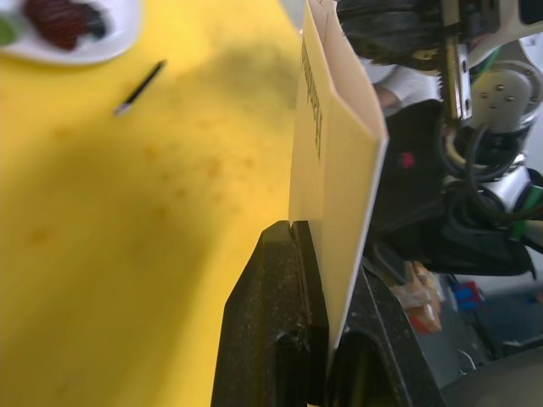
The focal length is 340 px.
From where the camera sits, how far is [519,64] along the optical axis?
0.20 meters

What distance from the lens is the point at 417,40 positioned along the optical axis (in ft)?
0.56

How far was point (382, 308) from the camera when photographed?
0.207 feet

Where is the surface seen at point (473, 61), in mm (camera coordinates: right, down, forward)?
(109, -77, 178)

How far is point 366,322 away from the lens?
57 mm

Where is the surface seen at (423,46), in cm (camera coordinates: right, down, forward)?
(8.0, -8.2, 17.3)

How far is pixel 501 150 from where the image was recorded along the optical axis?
0.805ft

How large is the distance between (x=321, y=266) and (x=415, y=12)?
6.36 inches

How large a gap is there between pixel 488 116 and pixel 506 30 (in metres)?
0.08

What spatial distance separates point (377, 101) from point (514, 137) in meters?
0.25

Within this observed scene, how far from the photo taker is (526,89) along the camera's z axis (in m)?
0.21

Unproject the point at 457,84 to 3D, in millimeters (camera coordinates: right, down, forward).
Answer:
(102, -65, 181)

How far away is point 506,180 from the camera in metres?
0.25

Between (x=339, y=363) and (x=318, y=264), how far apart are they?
0.02 meters

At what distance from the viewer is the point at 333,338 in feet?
0.19

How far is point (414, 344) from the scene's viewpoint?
5.8cm

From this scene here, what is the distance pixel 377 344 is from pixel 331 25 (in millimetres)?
70
